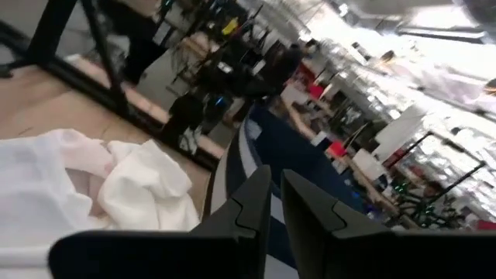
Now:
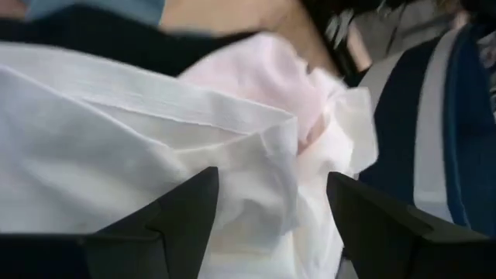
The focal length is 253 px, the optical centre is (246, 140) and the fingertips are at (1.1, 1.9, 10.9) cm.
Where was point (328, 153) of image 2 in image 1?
[123, 174]
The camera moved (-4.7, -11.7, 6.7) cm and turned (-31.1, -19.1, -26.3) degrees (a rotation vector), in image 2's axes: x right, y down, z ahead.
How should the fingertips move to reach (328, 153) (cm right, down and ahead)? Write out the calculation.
Same point in image 1: (123, 174)
Lens distortion: small
With the camera's turn undone = (123, 174) rotated by (31.1, 19.1, 26.3) degrees = (236, -5)
Disparity in y = -5 - 153 = -158 px
Pixels from centre = -5 - 140 = -145 px
Depth = (focal length · move down - pixels from centre · move ahead) / disparity = (253 · (-11.7) - (-145) · 6.7) / (-158) = (-2960.1 - (-971.5)) / (-158) = -1988.6 / (-158) = 12.6 cm
Right of the camera = (x - centre x) · depth / focal length = (328 - 246) · 12.6 / 253 = 4.1 cm
Down from the camera = (y - centre y) · depth / focal length = (153 - 140) · 12.6 / 253 = 0.6 cm
Offset = (right, down, depth) - fingertips = (4.1, 0.6, 12.6) - (1.1, 1.9, 10.9) = (3.0, -1.3, 1.7) cm
Between the fingers? no
